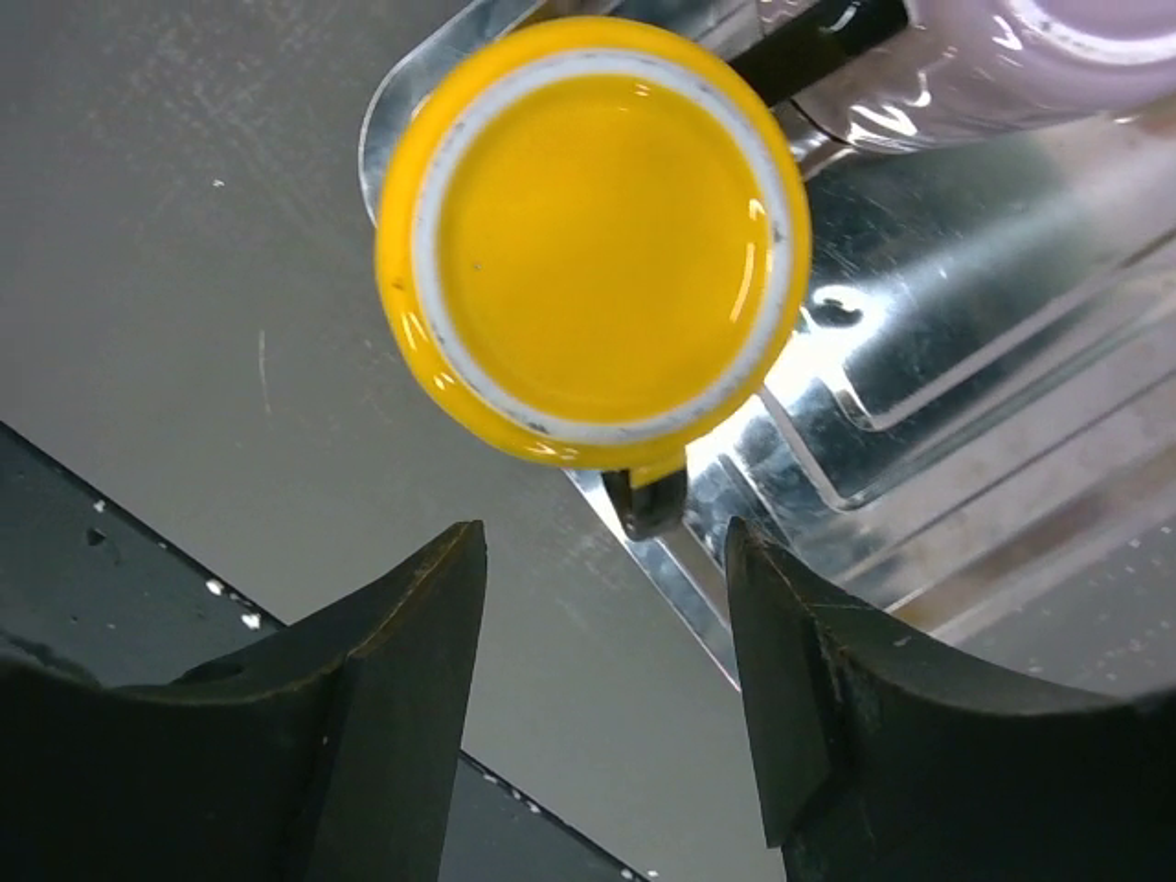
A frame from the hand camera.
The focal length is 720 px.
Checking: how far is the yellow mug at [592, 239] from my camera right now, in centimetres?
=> The camera is 12.8 centimetres from the yellow mug at [592, 239].
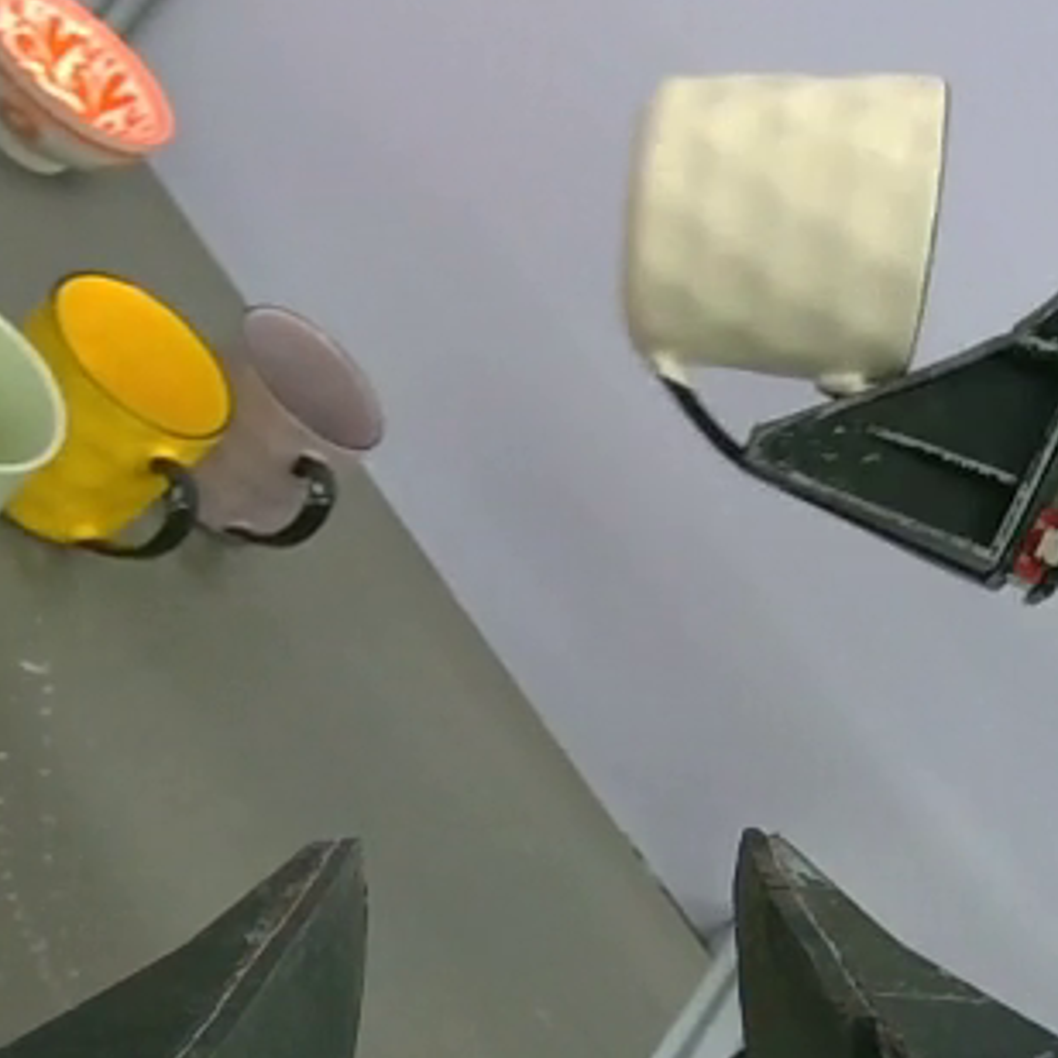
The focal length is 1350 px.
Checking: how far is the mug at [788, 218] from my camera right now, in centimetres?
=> The camera is 36.3 centimetres from the mug at [788, 218].
